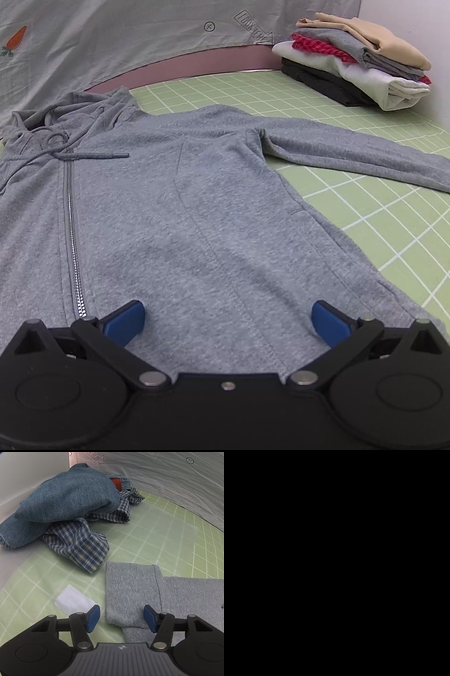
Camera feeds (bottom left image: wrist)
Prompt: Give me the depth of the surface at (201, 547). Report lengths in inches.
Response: 11.0 in

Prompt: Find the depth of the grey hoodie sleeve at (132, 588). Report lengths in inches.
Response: 7.4 in

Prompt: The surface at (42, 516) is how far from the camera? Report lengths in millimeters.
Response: 185 mm

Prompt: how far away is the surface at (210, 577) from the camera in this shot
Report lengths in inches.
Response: 8.6 in

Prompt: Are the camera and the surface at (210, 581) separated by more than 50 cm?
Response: No

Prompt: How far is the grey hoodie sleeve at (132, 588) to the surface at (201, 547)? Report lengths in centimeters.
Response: 24.1 cm

